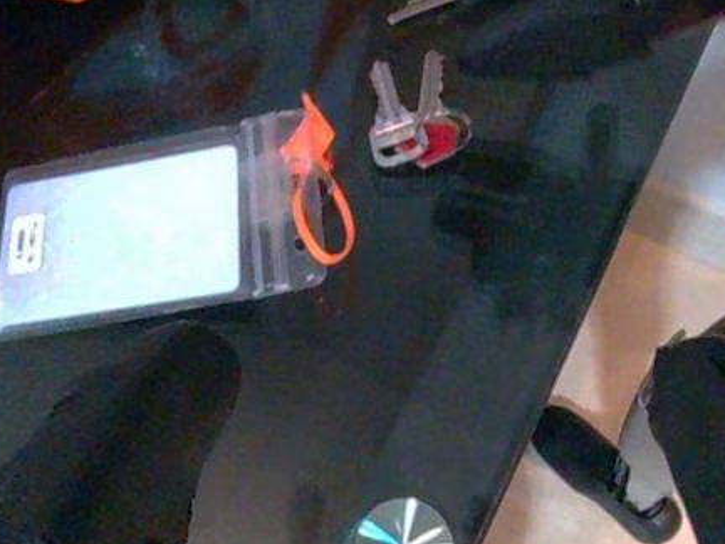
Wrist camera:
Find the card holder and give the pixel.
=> x=140, y=234
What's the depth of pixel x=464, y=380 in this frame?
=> About 22.7 cm from the camera.
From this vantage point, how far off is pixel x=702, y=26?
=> Around 16.7 cm.
